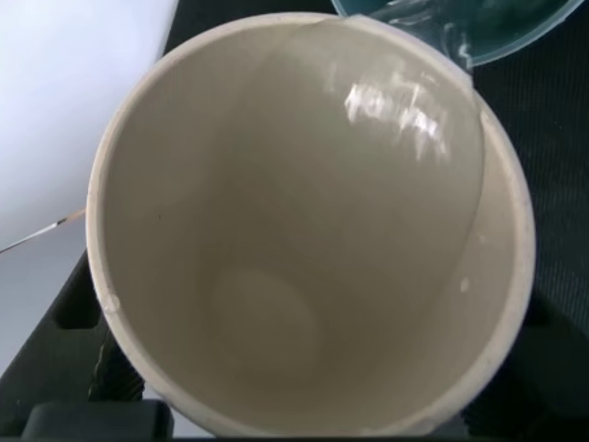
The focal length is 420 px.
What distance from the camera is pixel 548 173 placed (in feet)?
0.710

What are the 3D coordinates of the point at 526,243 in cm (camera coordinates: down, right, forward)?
(0.4, 3.9, 7.5)

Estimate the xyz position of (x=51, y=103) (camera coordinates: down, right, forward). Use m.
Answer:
(-0.084, -0.173, 0.278)

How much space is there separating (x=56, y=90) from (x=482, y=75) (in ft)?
0.861

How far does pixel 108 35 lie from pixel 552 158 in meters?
0.265

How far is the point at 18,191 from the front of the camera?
0.325 m

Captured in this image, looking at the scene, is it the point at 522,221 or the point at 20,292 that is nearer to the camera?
the point at 522,221

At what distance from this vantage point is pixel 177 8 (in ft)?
0.930

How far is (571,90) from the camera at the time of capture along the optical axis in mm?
199

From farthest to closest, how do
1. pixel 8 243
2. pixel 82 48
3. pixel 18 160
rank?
pixel 8 243 > pixel 18 160 > pixel 82 48

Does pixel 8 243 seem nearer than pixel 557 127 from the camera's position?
No

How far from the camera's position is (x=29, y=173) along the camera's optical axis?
1.036 feet

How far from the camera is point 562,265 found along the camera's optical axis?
230 mm

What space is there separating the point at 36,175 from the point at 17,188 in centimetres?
2.1

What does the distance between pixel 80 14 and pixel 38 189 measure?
0.164 m

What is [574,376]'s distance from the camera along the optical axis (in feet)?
0.244

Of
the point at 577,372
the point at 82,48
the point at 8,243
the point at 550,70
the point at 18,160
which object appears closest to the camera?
the point at 577,372

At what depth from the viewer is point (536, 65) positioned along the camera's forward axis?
20.1 cm

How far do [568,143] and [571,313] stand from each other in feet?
0.301

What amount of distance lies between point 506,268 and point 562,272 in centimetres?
18.6

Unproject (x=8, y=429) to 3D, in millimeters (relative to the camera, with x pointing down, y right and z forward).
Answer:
(32, -44, 59)

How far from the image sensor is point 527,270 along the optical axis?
0.074 m

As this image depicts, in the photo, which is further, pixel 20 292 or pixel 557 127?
pixel 20 292
